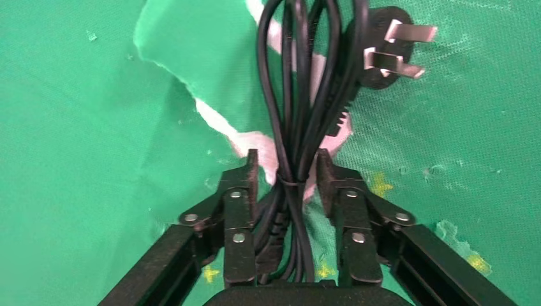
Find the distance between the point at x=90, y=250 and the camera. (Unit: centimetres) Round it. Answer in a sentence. From the viewpoint of this photo, the point at x=90, y=250 is 24 centimetres away.
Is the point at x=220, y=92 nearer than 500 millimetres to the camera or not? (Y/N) Y
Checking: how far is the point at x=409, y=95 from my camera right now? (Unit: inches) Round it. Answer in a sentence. From where the picture was taken, the point at x=409, y=95 is about 8 inches away.
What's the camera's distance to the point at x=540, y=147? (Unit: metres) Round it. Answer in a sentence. The camera sees the point at x=540, y=147 at a depth of 0.19 metres.
